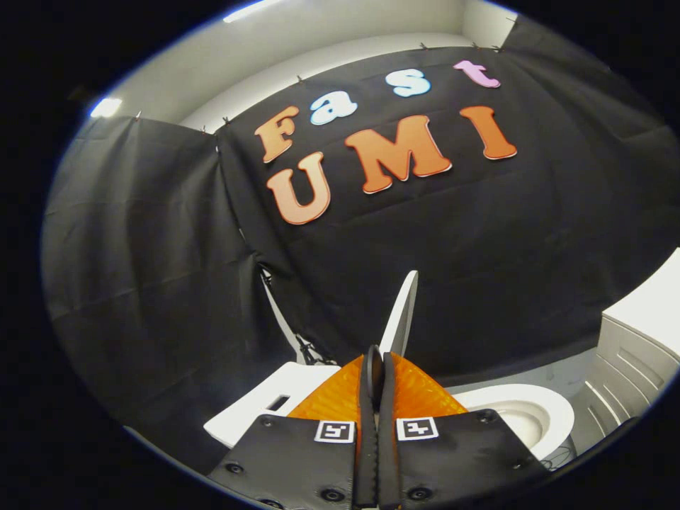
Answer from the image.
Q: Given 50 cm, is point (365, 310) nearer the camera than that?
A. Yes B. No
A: B. No
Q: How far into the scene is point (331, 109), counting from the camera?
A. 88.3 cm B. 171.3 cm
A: A. 88.3 cm
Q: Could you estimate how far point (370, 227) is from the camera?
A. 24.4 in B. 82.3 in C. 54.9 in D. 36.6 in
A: D. 36.6 in
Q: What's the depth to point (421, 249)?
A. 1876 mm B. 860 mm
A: B. 860 mm
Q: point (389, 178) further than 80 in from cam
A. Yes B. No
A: B. No
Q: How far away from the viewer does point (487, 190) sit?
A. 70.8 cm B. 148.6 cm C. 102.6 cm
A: A. 70.8 cm
